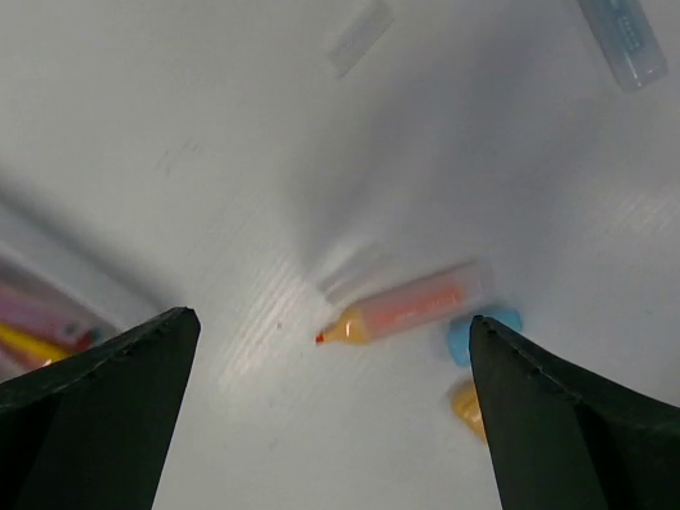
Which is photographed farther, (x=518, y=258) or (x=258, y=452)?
(x=258, y=452)

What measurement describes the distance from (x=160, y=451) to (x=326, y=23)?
0.770 ft

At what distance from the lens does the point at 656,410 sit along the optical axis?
0.252ft

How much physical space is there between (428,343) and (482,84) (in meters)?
0.148

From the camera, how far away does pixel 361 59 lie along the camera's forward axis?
278mm

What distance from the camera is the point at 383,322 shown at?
0.288 metres

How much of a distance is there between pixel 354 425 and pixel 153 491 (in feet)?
0.653

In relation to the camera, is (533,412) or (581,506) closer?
(581,506)

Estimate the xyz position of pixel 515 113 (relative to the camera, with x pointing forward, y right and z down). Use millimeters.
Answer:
(276, 96, -77)

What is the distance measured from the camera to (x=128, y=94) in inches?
11.45

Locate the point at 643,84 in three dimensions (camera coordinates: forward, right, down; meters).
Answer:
(0.268, 0.163, -0.091)

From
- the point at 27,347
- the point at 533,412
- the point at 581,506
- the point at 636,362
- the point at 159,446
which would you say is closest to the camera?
the point at 581,506

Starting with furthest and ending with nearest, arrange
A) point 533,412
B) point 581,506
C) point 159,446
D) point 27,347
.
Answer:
point 27,347, point 159,446, point 533,412, point 581,506

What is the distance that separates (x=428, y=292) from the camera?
11.20 inches

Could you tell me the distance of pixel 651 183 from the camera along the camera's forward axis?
0.275 meters

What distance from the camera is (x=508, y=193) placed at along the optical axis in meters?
0.281

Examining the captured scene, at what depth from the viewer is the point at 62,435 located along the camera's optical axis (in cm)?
8.3

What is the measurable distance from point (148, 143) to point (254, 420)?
177mm

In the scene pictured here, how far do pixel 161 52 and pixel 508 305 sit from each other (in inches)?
9.57

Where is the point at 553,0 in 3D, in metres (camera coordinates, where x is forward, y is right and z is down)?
(0.266, 0.113, -0.134)

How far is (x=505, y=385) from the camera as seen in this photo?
0.113m

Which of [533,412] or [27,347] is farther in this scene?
[27,347]

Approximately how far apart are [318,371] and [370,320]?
0.047m
